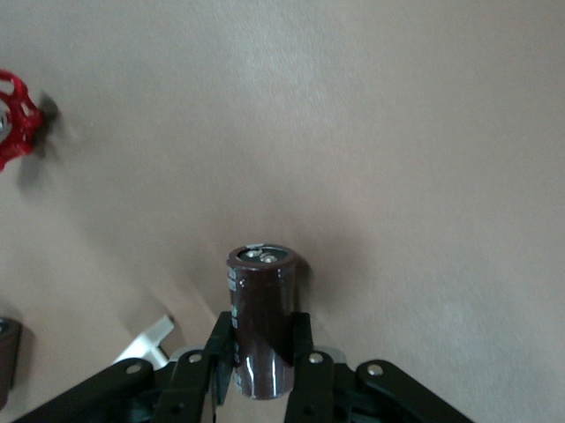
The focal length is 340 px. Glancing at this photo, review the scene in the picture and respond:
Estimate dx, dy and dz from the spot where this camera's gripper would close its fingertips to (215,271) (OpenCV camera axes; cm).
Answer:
(-2.5, -3.4, 0.8)

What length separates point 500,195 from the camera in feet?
0.490

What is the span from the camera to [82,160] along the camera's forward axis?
0.577ft

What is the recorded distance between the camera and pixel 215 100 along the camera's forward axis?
0.163 meters

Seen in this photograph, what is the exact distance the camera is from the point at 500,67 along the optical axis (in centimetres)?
14.4

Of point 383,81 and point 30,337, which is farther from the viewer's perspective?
point 30,337

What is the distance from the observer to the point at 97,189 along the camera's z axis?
6.95 inches

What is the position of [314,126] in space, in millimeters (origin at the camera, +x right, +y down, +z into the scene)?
(14, -41, 158)

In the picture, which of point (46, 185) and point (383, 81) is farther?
point (46, 185)

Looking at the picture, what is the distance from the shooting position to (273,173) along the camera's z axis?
0.533 ft

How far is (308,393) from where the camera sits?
3.71 inches

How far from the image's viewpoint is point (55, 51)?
0.171 metres

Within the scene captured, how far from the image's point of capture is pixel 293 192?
0.532ft

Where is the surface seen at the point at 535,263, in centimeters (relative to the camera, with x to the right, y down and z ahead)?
(11.1, 2.2, 15.0)

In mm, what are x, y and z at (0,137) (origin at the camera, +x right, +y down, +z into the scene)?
(-132, -36, 158)

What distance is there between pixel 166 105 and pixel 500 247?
16.9 cm

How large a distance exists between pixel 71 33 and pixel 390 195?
0.575 feet

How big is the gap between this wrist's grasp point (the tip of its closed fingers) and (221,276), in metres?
0.039

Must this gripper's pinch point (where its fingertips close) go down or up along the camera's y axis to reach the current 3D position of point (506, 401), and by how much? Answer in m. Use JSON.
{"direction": "down", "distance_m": 0.025}

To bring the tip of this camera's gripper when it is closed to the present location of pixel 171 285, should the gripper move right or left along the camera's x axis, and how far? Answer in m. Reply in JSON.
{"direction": "left", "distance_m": 0.048}

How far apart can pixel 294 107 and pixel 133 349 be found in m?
0.134

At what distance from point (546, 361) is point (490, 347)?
0.079ft

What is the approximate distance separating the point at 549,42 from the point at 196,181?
165 mm

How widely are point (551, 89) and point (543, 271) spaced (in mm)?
78

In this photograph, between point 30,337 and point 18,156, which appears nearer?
point 18,156
